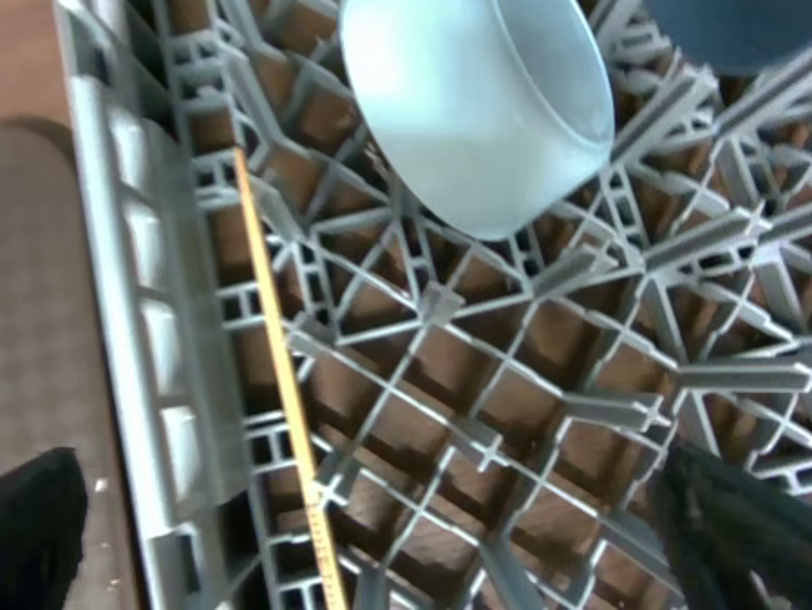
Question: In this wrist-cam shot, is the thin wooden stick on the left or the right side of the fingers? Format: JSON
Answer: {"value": "left"}

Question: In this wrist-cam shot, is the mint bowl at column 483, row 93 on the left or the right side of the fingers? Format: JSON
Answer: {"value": "right"}

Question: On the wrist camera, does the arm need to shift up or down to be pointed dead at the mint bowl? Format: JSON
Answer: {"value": "up"}

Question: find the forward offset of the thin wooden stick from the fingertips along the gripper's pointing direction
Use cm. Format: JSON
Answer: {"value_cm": 14.6}

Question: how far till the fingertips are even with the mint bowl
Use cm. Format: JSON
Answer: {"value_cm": 12.2}

